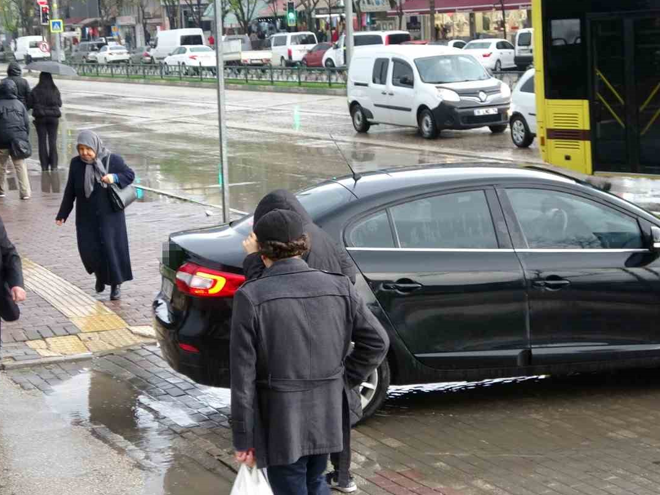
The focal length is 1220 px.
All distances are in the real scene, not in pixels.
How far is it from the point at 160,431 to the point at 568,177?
288 centimetres

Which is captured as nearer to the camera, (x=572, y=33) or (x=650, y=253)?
(x=650, y=253)

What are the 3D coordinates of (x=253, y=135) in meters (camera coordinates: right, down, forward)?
(-1.70, -2.48, 27.08)

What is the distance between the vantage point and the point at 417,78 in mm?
24597

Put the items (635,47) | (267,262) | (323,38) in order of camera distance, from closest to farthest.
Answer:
(267,262)
(635,47)
(323,38)

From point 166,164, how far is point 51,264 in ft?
32.8

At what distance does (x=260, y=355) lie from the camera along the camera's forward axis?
4.36m

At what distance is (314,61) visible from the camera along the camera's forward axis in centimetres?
5731

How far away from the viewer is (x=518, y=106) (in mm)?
21846

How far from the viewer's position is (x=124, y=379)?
27.1 feet

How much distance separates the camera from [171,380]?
8168mm

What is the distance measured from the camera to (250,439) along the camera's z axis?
436 centimetres

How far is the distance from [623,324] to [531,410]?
0.74 meters

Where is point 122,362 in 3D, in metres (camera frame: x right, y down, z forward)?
(-1.47, 0.82, 8.72)

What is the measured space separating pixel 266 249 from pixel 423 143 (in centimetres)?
2001

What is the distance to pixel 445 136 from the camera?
991 inches

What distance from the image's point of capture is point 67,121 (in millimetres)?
32708

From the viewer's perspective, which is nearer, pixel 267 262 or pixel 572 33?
pixel 267 262

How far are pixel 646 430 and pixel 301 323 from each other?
124 inches

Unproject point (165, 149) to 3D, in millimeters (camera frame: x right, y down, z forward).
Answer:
(-3339, -1988, 24867)

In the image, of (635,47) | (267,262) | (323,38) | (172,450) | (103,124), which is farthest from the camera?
(323,38)

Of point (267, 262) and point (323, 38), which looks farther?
point (323, 38)

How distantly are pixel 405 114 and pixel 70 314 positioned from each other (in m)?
15.8
